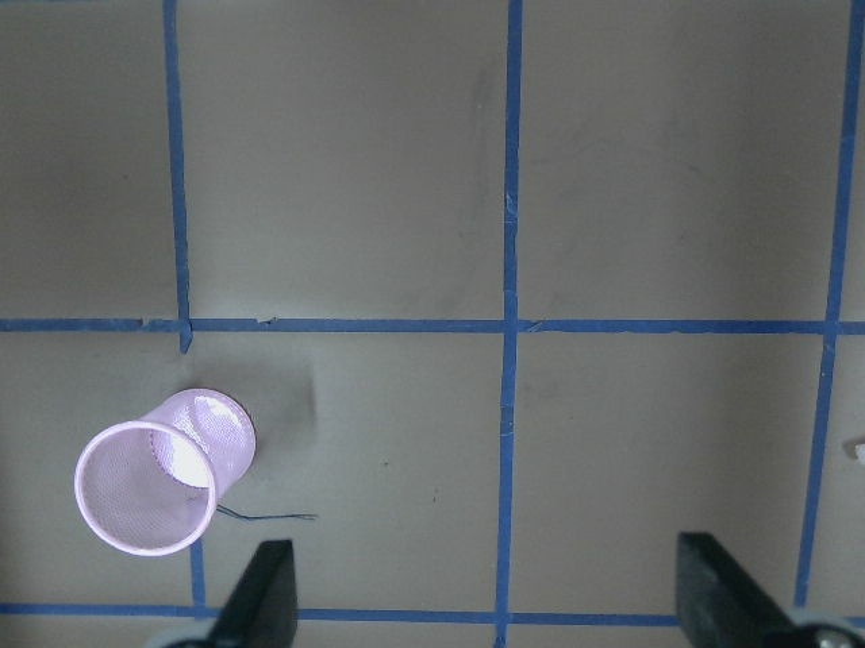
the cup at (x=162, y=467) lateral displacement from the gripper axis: Left 225mm.
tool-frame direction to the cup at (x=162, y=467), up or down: Down.
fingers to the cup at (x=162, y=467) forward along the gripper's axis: 321mm.
